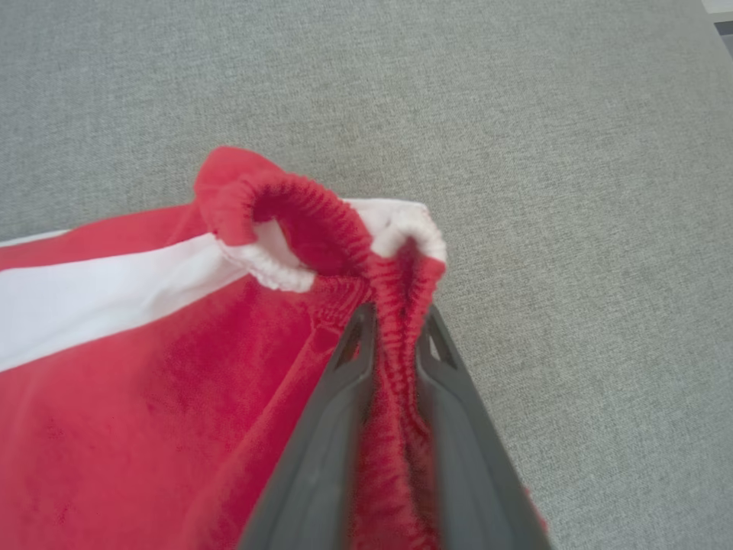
[request] What depth does the camera see point (513, 204) at? Roughly is fine.
[reply] 6 inches or so.
[request] What depth does the camera see point (180, 45) at? Roughly is fine.
[reply] 7 inches or so.
[request] What depth does the camera see point (274, 24) at? Roughly is fine.
[reply] 7 inches or so.
[request] What depth does the camera see point (353, 53) at? Roughly is fine.
[reply] 7 inches or so.
[request] What depth does the camera see point (682, 526) at? Roughly is fine.
[reply] 5 inches or so.
[request] What depth does the camera see point (596, 141) at? Roughly is fine.
[reply] 7 inches or so.
